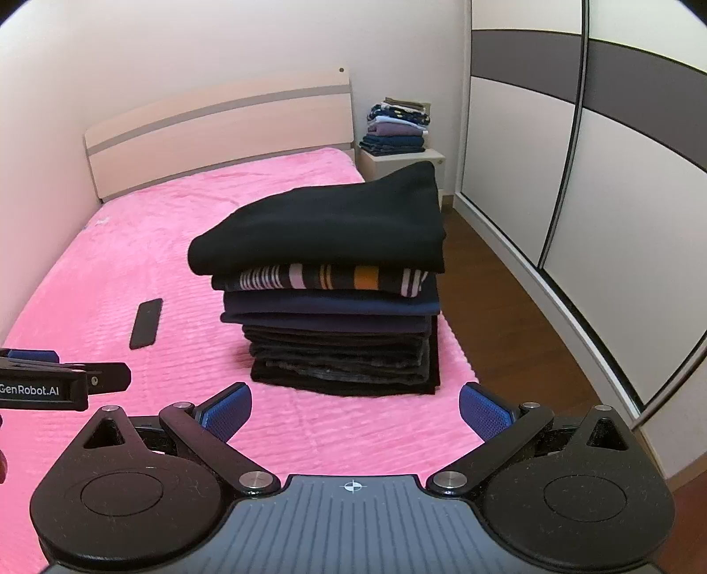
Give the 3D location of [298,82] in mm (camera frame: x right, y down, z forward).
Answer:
(-254, -1123, 1322)

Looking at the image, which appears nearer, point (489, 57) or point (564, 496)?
point (564, 496)

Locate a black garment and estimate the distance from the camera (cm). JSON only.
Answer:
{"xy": [327, 230], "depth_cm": 45.2}

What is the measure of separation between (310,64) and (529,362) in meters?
1.725

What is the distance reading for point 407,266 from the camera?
1.493 ft

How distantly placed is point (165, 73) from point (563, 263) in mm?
2140

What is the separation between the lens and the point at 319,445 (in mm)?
494

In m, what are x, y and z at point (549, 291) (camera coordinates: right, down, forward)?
(0.942, -0.096, 1.355)

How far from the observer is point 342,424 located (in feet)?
1.719

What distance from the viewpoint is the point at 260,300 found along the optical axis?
0.520 meters

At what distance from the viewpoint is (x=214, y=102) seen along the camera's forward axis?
130.7 cm

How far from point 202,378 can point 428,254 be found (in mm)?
477

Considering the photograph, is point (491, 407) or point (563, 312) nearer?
point (491, 407)

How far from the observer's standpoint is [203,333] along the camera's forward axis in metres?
0.687

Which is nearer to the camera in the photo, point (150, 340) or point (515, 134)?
point (150, 340)

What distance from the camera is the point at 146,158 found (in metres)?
1.405

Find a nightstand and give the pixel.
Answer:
(402, 160)

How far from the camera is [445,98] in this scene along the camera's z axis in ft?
4.800

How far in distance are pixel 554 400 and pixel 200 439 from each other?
1.395 m
